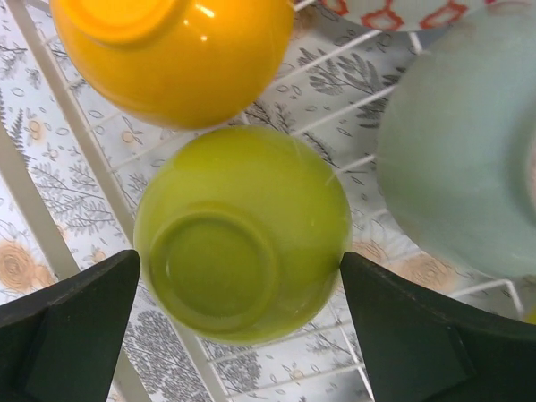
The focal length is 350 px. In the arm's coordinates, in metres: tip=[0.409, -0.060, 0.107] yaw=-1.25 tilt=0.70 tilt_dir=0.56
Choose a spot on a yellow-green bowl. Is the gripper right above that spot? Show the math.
Yellow-green bowl: at (242, 230)
Going straight down, the gripper lands at: (239, 260)
Offset right in the image ≈ 0.006 m
Offset up in the image ≈ 0.018 m
Image right, in the arm's axes = (cos(yaw), sin(yaw)) = (cos(-1.25), sin(-1.25)) = (0.315, -0.949)
Image up, in the arm's axes = (-sin(yaw), cos(yaw)) = (0.949, 0.315)
Move = offset right × image right + offset up × image up = 0.006 × (0.315, -0.949) + 0.018 × (0.949, 0.315) = (0.019, 0.000) m
New position = tip + move = (0.409, -0.060) + (0.019, 0.000) = (0.428, -0.060) m
Distance to move = √(0.019² + 0.000²) = 0.019 m
Lined up (within 0.02 m)? 0.019 < 0.02, so yes
